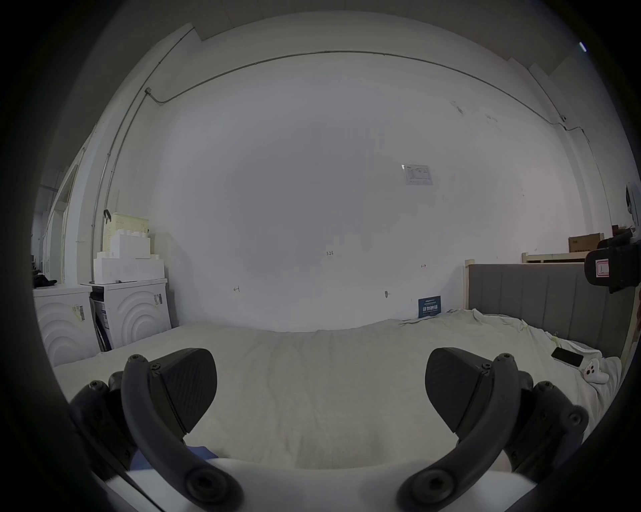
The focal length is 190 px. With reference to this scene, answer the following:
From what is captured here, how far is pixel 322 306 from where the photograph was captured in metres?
1.150

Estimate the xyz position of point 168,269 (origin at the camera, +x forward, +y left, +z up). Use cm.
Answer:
(123.2, 126.7, -10.4)

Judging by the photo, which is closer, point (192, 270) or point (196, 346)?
point (196, 346)

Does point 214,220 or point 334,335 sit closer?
point 334,335

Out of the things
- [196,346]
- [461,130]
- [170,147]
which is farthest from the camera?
[170,147]

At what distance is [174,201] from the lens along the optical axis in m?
1.250

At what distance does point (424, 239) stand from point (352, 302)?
2.088 ft

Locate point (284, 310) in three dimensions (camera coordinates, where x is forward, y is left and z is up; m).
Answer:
(1.162, 0.231, -0.344)

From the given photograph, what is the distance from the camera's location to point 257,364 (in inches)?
25.55

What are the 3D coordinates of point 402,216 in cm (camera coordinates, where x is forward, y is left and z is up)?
(114.6, -53.1, 26.1)

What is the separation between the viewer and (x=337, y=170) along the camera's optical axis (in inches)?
46.38

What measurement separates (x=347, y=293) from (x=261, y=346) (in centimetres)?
59.2

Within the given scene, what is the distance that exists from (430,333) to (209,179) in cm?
176.7

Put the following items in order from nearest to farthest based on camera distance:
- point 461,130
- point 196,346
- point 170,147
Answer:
point 196,346, point 461,130, point 170,147

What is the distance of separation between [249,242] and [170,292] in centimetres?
86.5

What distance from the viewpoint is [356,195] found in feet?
3.827

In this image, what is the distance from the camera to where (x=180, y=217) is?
1239 mm

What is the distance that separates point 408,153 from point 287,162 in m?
0.878

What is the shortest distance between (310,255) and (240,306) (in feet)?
1.929

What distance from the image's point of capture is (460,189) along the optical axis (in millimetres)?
1125

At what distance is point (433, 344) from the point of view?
0.660m

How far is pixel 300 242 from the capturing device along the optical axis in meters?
1.175
